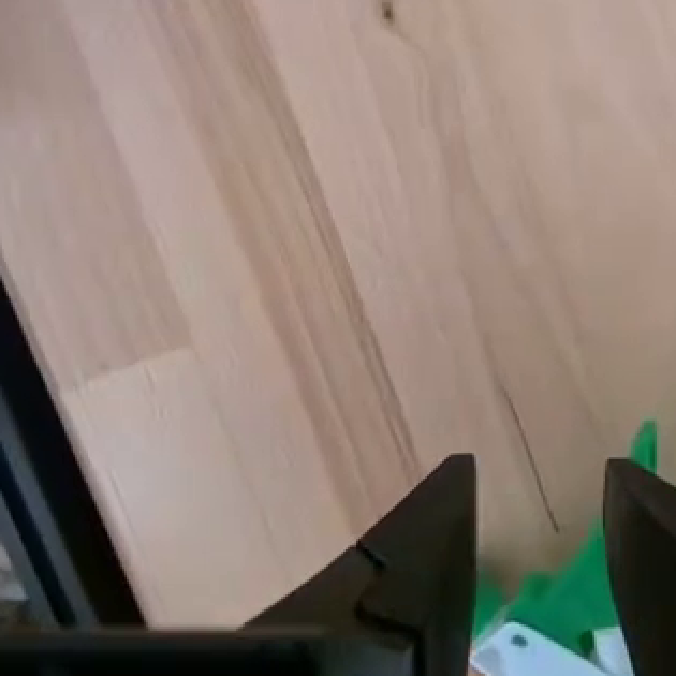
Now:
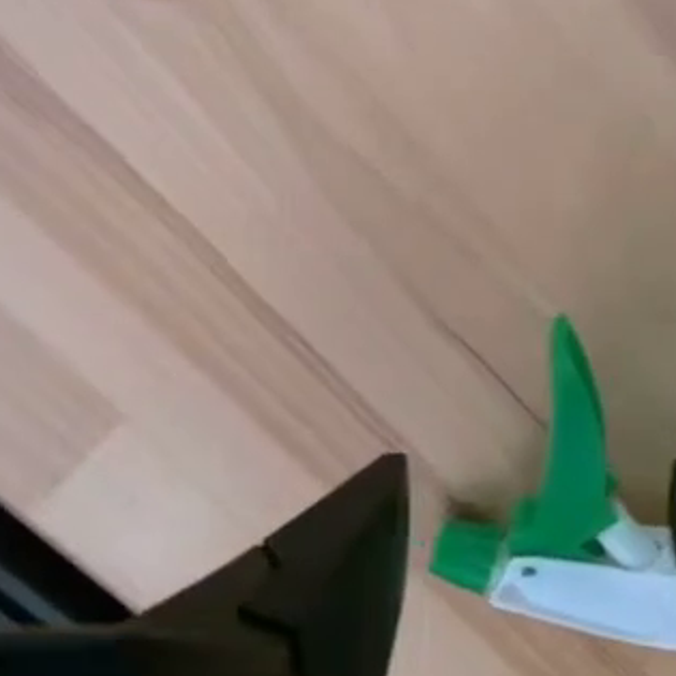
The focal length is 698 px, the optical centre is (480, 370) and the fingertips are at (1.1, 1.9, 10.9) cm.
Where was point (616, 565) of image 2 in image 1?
[599, 666]
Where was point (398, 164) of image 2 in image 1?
[523, 234]
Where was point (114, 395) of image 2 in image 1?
[192, 319]
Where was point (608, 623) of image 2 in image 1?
out of view
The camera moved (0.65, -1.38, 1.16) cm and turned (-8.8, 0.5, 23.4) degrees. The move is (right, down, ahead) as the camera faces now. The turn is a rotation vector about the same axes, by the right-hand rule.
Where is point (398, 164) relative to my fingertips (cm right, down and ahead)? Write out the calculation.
Same point in image 1: (523, 234)
Lens distortion: small
Without the rotation = (523, 234) rotated by (8.8, -0.5, -23.4) degrees = (436, 116)
Disparity in y = 116 - 164 = -48 px
Pixels from centre = 116 - 370 = -254 px
Depth = (focal length · move down - pixels from centre · move ahead) / disparity = (698 · (-1.38) - (-254) · 1.16) / (-48) = (-963.24 - (-294.64)) / (-48) = -668.6 / (-48) = 13.9 cm
Right of the camera = (x - centre x) · depth / focal length = (398 - 480) · 13.9 / 698 = -1.6 cm
Down from the camera = (y - centre y) · depth / focal length = (164 - 370) · 13.9 / 698 = -4.1 cm
Offset = (right, down, depth) - fingertips = (-1.6, -4.1, 13.9) - (1.1, 1.9, 10.9) = (-2.7, -6.0, 3.0) cm
Would the fingertips close on that exact spot? no
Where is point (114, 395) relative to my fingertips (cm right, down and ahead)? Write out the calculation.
Same point in image 1: (192, 319)
Lens distortion: small
Without the rotation = (192, 319) rotated by (8.8, -0.5, -23.4) degrees = (164, 335)
Disparity in y = 335 - 395 = -60 px
Pixels from centre = 335 - 370 = -35 px
Depth = (focal length · move down - pixels from centre · move ahead) / disparity = (698 · (-1.38) - (-35) · 1.16) / (-60) = (-963.24 - (-40.6)) / (-60) = -922.64 / (-60) = 15.4 cm
Right of the camera = (x - centre x) · depth / focal length = (114 - 480) · 15.4 / 698 = -8.1 cm
Down from the camera = (y - centre y) · depth / focal length = (395 - 370) · 15.4 / 698 = 0.6 cm
Offset = (right, down, depth) - fingertips = (-8.1, 0.6, 15.4) - (1.1, 1.9, 10.9) = (-9.2, -1.3, 4.5) cm
Would the fingertips close on that exact spot? no
